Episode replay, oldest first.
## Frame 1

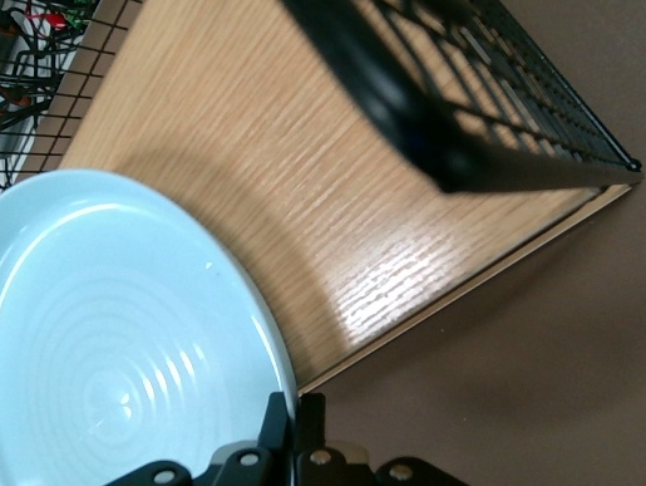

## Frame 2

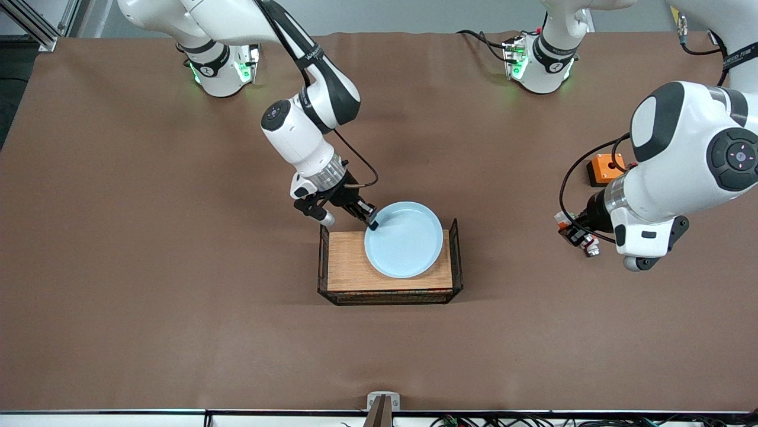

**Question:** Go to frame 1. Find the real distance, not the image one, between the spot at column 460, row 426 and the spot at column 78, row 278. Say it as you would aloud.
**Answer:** Twenty-three centimetres.

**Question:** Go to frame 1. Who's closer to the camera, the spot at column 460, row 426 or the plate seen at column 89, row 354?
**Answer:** The plate seen at column 89, row 354.

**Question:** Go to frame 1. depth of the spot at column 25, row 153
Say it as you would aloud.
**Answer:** Fifty-nine centimetres.

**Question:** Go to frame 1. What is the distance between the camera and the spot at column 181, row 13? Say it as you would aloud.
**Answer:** Seventeen centimetres.

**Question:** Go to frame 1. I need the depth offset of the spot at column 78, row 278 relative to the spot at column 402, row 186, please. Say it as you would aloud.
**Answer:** Five centimetres.

